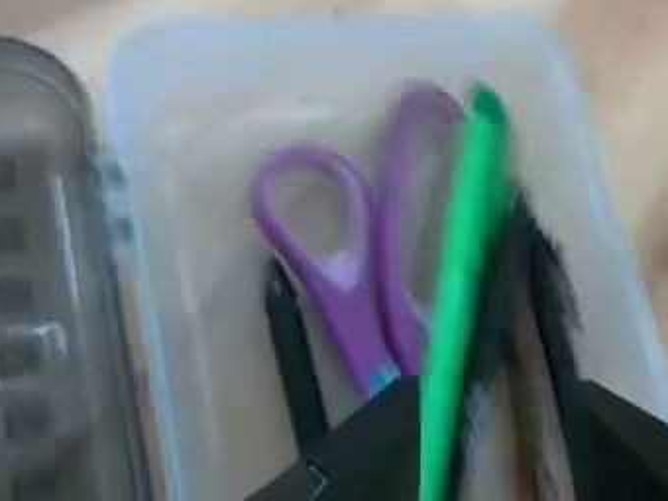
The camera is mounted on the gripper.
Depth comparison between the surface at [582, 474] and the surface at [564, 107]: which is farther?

surface at [564, 107]

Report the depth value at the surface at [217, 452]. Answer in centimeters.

17

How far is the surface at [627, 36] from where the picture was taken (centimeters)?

23

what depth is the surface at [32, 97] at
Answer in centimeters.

19

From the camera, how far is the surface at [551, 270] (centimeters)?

20

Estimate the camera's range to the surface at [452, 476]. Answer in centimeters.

18

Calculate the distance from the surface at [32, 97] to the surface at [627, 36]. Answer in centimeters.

20

